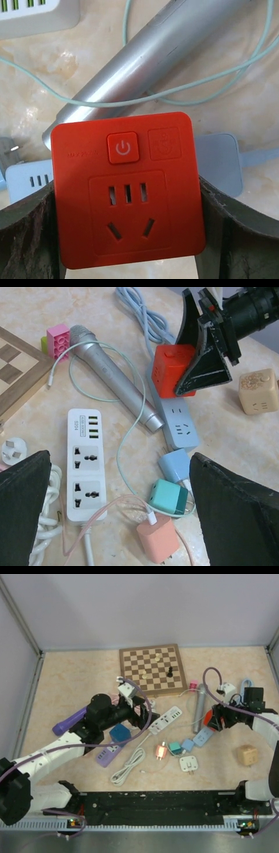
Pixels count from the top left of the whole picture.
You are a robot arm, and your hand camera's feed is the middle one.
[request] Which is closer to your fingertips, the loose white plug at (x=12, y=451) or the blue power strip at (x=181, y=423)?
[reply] the loose white plug
